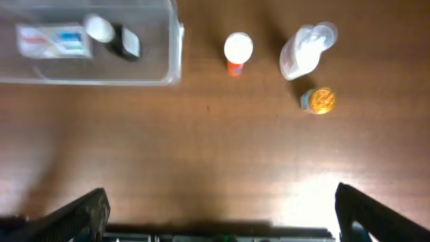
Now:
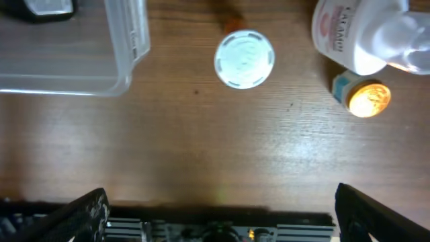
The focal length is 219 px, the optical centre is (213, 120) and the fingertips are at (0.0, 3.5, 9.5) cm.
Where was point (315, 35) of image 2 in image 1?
[282, 67]
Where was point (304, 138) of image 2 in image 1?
[289, 144]
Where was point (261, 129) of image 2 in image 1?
[256, 138]
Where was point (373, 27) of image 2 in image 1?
[302, 39]
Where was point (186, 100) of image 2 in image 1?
[201, 114]
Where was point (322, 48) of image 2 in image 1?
[286, 72]
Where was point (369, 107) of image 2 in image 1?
[325, 105]
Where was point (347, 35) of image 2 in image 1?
[292, 47]
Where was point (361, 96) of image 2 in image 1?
[316, 97]
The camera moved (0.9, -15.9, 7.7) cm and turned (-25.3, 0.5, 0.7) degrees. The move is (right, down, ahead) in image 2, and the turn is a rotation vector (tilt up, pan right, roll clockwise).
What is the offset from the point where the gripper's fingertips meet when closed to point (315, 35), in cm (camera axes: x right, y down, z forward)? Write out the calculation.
In image 1: (282, 67)
Lens distortion: small
With the camera's turn undone = (282, 67) rotated by (25.3, -0.5, -0.7) degrees = (295, -58)
Disparity in y = -58 − 35 = -93 px
Pixels from centre = -58 − 120 = -178 px
Depth = (focal length × move down − pixels from centre × move ahead) ÷ disparity = (219 × (-15.9) − (-178) × 7.7) ÷ (-93) = (-3482.1 − (-1370.6)) ÷ (-93) = -2111.5 ÷ (-93) = 22.7 cm
Right of the camera = (x − centre x) × depth ÷ focal length = (315 − 213) × 22.7 ÷ 219 = 10.6 cm
Down from the camera = (y − centre y) × depth ÷ focal length = (35 − 120) × 22.7 ÷ 219 = -8.8 cm
Offset = (right, down, depth) − fingertips = (10.6, -8.8, 22.7) − (0.0, 3.5, 9.5) = (10.6, -12.3, 13.2) cm
Is that point where the fingertips would close? no
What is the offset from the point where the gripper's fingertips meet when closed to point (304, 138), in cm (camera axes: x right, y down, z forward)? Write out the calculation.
In image 1: (289, 144)
Lens distortion: small
With the camera's turn undone = (289, 144) rotated by (25.3, -0.5, -0.7) degrees = (290, 43)
Disparity in y = 43 − 138 = -95 px
Pixels from centre = 43 − 120 = -77 px
Depth = (focal length × move down − pixels from centre × move ahead) ÷ disparity = (219 × (-15.9) − (-77) × 7.7) ÷ (-95) = (-3482.1 − (-592.9)) ÷ (-95) = -2889.2 ÷ (-95) = 30.4 cm
Right of the camera = (x − centre x) × depth ÷ focal length = (304 − 213) × 30.4 ÷ 219 = 12.6 cm
Down from the camera = (y − centre y) × depth ÷ focal length = (138 − 120) × 30.4 ÷ 219 = 2.5 cm
Offset = (right, down, depth) − fingertips = (12.6, 2.5, 30.4) − (0.0, 3.5, 9.5) = (12.6, -1.0, 20.9) cm
Is that point where the fingertips would close? no
